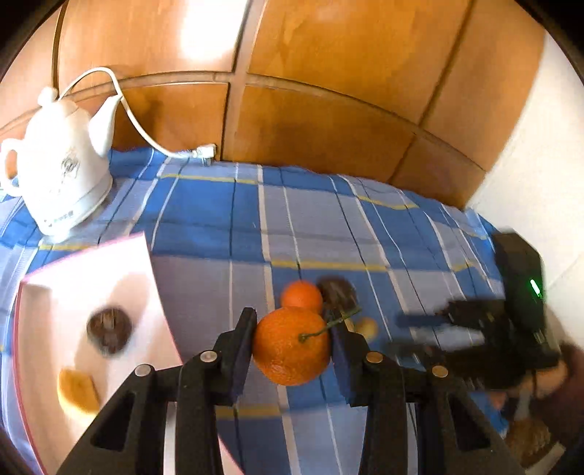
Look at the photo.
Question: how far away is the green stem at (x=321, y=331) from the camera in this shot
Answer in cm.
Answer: 9.8 centimetres

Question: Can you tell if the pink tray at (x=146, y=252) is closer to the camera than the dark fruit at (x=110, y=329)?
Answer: no

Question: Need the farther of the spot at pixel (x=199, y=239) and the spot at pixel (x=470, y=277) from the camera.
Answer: the spot at pixel (x=470, y=277)

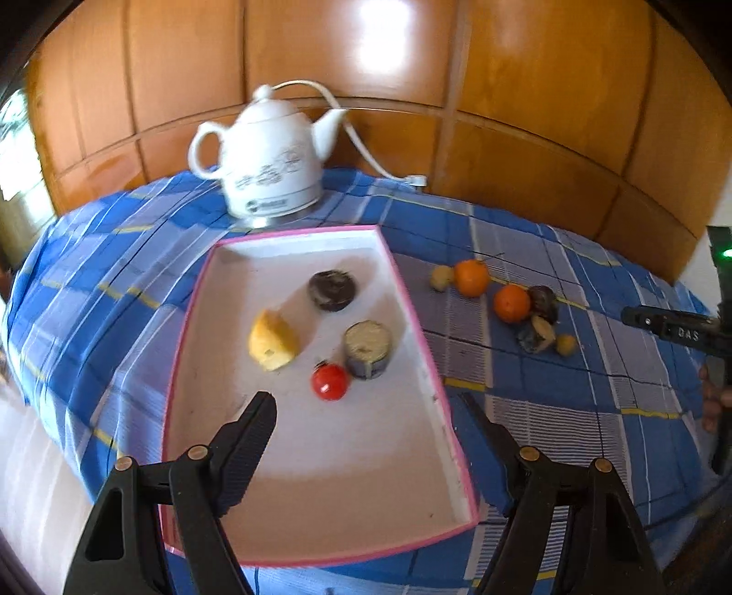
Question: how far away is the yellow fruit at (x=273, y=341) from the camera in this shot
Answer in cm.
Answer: 20.0 centimetres

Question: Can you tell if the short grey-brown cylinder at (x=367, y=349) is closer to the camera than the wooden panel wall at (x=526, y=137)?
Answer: yes

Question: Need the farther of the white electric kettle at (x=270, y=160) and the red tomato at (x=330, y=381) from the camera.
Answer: the white electric kettle

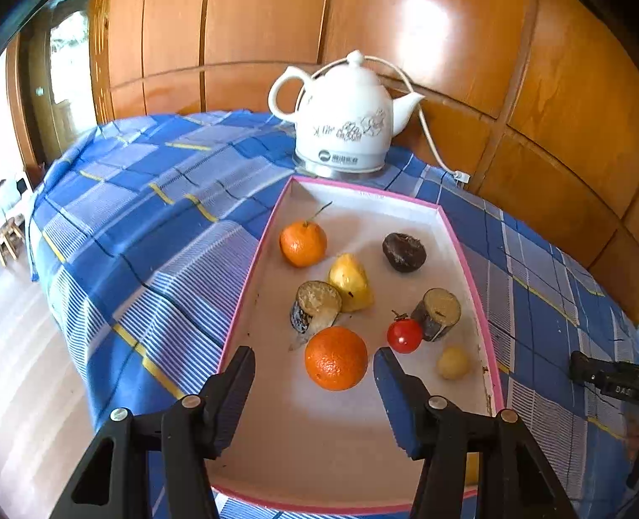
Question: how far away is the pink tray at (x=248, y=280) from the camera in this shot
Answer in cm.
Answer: 17.6 centimetres

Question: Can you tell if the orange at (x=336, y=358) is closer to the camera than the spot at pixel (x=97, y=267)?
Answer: yes

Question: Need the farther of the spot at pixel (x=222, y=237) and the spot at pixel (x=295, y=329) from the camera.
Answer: the spot at pixel (x=222, y=237)

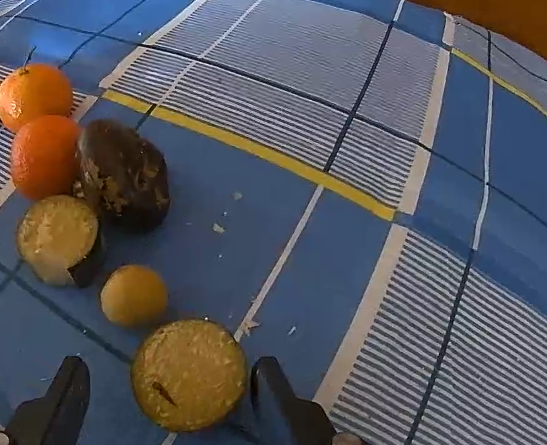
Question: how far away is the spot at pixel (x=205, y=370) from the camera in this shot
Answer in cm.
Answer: 10.9 centimetres

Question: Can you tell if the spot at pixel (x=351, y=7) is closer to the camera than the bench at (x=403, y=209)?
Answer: no

